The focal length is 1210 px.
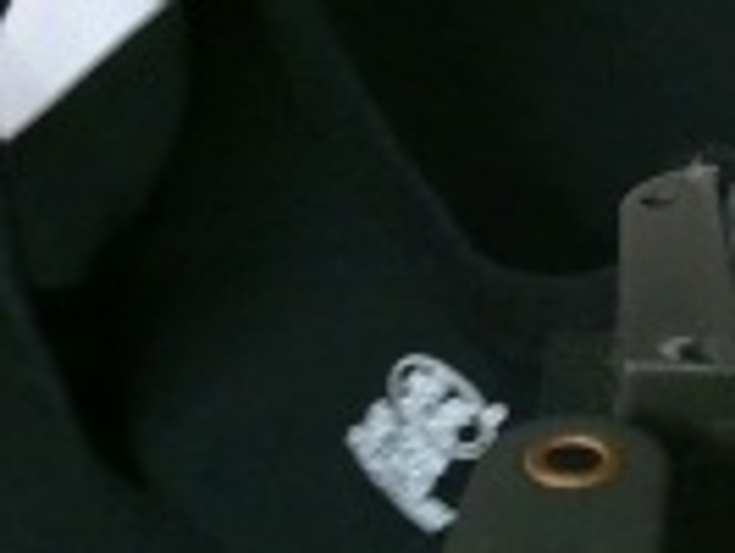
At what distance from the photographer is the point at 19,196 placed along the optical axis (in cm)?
33.2

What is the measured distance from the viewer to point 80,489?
10.69 inches

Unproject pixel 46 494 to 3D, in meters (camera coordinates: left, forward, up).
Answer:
(0.064, 0.275, -0.045)

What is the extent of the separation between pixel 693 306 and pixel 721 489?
13 millimetres

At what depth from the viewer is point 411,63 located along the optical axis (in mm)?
289

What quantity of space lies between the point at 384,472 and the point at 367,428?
11 mm

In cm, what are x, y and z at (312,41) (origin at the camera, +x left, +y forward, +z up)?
(1.2, 28.5, 5.5)

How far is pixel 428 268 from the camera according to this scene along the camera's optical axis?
0.837 feet

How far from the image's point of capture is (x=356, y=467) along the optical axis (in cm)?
24.0

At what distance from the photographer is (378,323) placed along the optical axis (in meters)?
0.255

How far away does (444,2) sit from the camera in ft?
0.966

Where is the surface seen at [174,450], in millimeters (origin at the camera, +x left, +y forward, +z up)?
(37, 262, -35)

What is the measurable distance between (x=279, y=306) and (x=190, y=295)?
0.078 feet

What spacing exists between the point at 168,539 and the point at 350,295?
59 millimetres

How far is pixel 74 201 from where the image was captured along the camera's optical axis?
320mm

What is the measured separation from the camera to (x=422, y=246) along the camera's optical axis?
0.846ft
